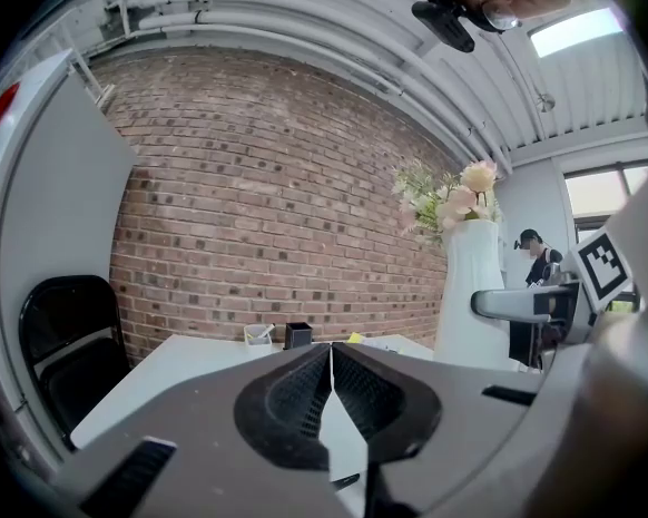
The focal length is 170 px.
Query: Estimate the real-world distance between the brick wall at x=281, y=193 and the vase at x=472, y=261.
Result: 764 millimeters.
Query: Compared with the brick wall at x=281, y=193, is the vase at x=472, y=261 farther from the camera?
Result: No.
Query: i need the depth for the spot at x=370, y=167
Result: 929 millimeters.
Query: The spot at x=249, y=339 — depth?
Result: 594 millimeters.
